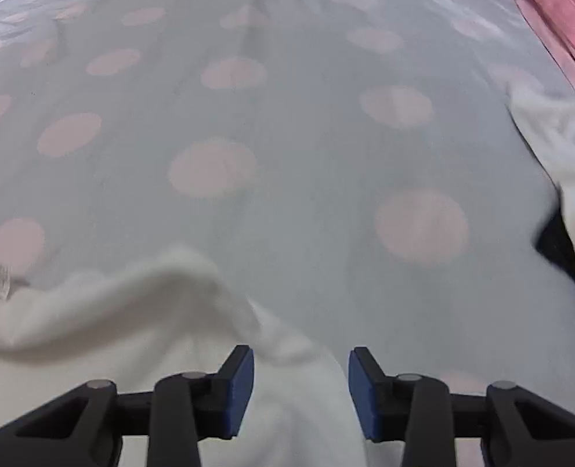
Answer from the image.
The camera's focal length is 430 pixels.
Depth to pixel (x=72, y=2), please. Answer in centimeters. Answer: Approximately 68.7 centimeters
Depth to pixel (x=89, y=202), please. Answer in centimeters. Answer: Approximately 34.0 centimeters
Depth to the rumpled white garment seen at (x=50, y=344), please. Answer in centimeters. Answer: Approximately 24.1 centimeters
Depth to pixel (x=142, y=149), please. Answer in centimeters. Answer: Approximately 37.8 centimeters
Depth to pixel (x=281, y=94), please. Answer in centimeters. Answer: Approximately 42.3 centimeters
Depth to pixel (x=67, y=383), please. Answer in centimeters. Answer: Approximately 23.8 centimeters
